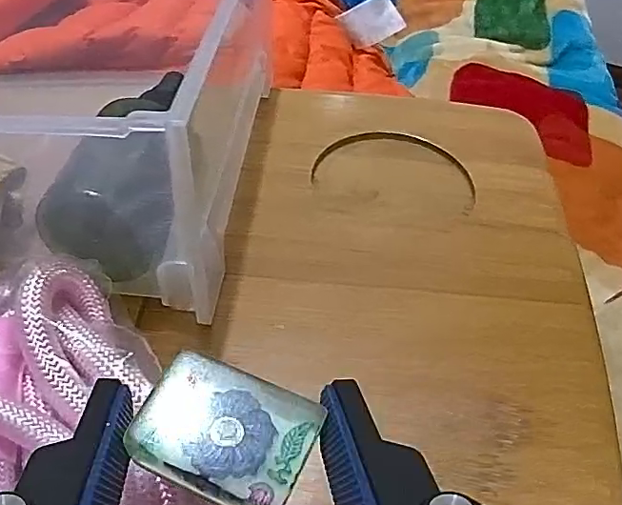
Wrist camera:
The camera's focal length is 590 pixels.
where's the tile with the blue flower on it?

between the gripper jaws

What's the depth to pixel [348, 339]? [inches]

approx. 7.4 inches

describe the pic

A gripper holds a small flower-patterned tile over a wooden board, with a clear plastic bin, pink cord and colorful bedding around it.

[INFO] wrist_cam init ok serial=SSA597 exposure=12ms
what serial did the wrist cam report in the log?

The wrist cam serial is SSA597.

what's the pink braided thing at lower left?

a rope or cord

